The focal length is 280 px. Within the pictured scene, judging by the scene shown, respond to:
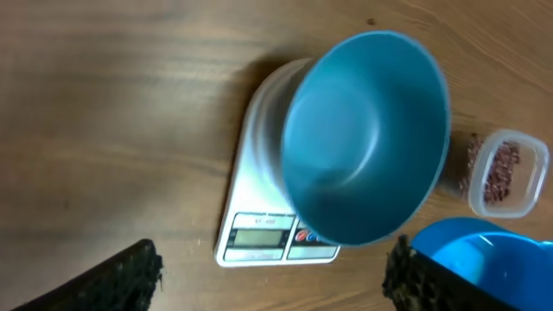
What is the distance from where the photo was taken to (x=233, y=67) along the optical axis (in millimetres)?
258

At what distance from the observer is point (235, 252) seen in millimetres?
279

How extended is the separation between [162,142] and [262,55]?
4.83 inches

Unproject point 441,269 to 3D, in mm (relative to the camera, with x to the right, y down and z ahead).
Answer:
(42, 29, 72)

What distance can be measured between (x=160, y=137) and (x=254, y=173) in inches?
3.48

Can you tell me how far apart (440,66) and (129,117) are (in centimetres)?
38.3

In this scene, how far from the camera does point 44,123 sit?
205mm

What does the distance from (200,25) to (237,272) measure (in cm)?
24.7

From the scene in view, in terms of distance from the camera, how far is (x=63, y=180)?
0.22m

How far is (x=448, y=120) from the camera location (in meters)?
0.24

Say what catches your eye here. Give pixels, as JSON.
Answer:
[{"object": "clear plastic tub", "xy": [518, 203]}]

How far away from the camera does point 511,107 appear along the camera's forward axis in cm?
47.5

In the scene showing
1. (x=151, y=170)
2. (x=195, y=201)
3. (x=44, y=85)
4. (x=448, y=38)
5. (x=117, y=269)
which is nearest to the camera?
(x=117, y=269)

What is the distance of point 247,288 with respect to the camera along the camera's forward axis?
1.027 feet

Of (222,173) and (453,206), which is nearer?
(222,173)

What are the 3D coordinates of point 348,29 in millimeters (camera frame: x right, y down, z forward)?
(77, -137, 303)

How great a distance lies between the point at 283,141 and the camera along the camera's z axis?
0.18 m

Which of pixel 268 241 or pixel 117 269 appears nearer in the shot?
pixel 117 269
